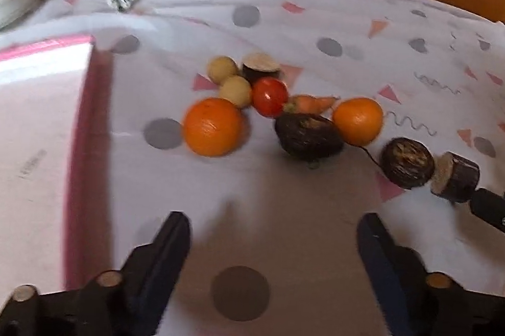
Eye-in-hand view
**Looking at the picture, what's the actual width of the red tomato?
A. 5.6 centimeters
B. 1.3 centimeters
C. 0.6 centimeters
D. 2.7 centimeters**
D. 2.7 centimeters

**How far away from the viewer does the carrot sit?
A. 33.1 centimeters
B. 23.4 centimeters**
B. 23.4 centimeters

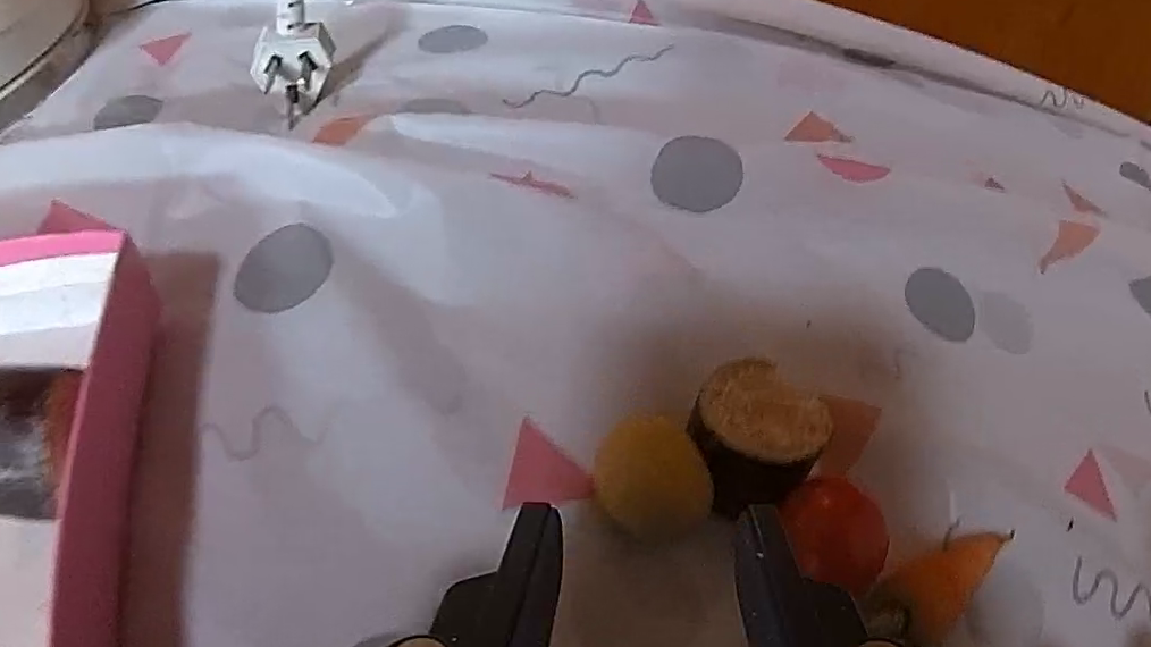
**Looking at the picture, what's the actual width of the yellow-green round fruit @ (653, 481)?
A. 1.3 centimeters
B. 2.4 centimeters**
B. 2.4 centimeters

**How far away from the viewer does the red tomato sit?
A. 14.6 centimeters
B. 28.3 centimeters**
A. 14.6 centimeters

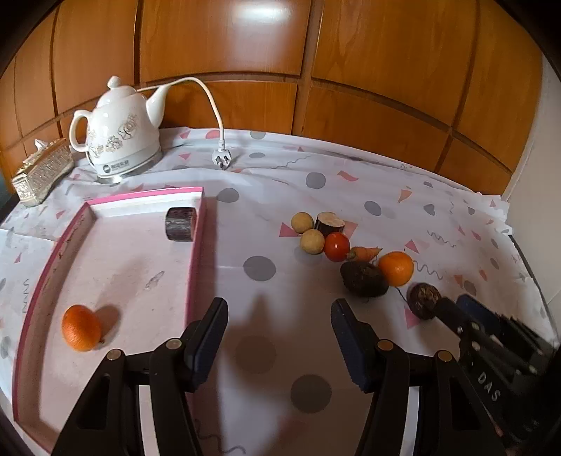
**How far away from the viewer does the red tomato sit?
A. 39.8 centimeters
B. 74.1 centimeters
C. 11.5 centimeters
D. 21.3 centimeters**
D. 21.3 centimeters

